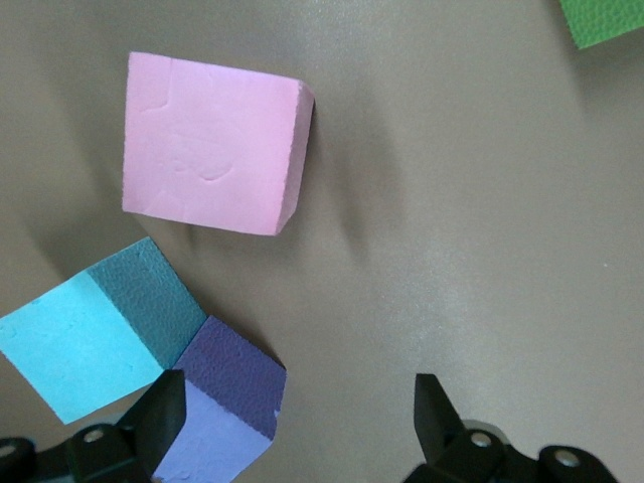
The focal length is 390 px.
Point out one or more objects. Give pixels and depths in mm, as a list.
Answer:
- pink block (212, 155): 149 mm
- purple block (226, 413): 182 mm

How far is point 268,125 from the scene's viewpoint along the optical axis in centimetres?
14.4

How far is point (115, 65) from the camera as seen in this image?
0.644 ft

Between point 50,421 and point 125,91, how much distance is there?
0.223 metres

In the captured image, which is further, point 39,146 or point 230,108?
point 39,146

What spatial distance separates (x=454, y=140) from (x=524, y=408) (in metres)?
0.172

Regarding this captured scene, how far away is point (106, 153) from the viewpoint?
0.686 ft

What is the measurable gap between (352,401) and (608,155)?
0.200m

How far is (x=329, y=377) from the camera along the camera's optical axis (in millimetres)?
242

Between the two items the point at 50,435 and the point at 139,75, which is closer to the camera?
the point at 139,75

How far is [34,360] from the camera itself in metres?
0.178

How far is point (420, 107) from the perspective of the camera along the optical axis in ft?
0.643

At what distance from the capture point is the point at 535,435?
0.248 m

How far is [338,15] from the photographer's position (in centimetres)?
18.6

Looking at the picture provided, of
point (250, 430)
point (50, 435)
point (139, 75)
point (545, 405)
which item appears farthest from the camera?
point (50, 435)

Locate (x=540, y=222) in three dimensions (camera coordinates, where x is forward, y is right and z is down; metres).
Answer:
(0.210, 0.117, -0.012)

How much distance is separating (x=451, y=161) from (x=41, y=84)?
216mm

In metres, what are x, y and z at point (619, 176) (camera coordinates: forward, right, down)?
(0.201, 0.153, -0.036)
